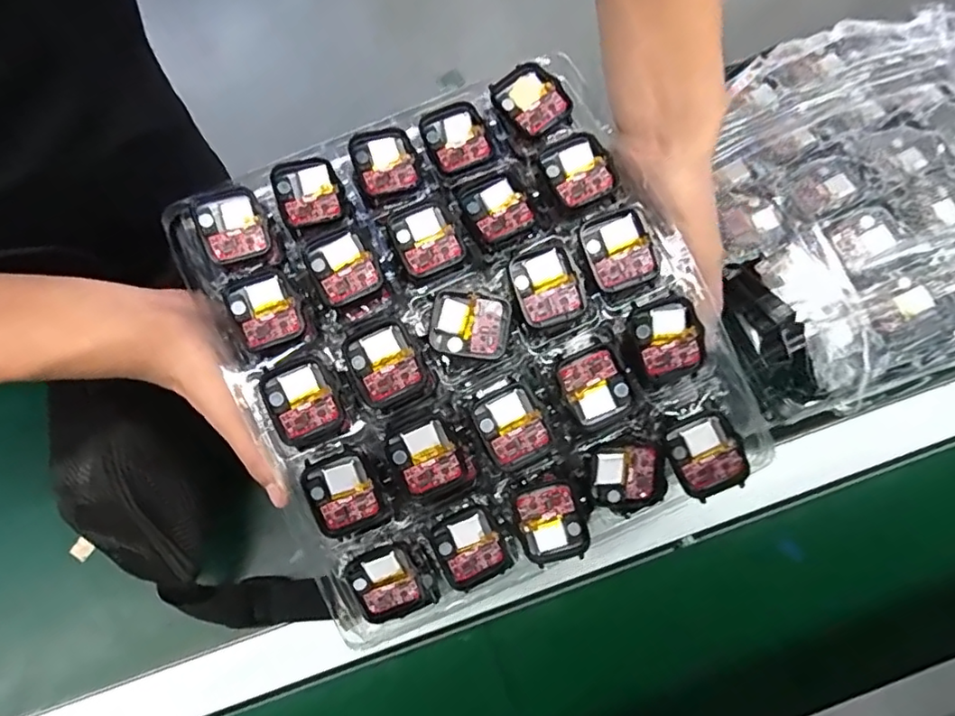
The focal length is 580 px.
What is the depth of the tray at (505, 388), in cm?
33.0
